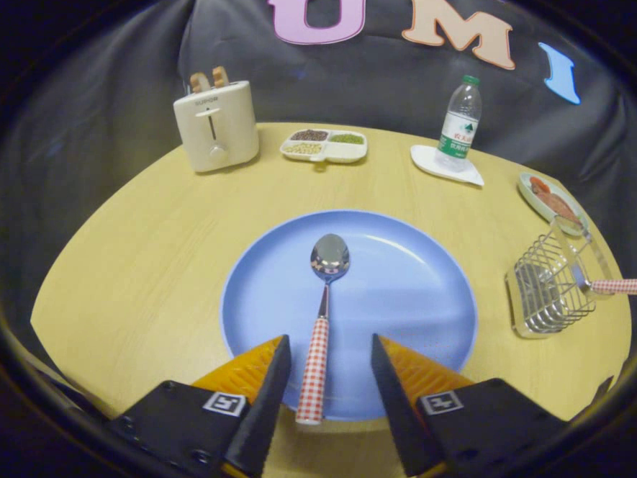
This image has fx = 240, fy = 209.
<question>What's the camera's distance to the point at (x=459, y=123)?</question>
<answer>It's roughly 30.3 centimeters from the lens.</answer>
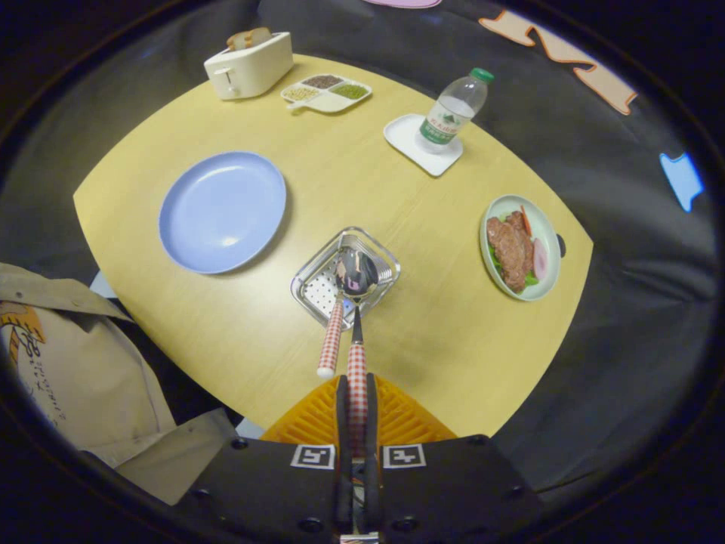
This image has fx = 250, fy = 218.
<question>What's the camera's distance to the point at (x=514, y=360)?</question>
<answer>It's roughly 36.1 centimeters from the lens.</answer>
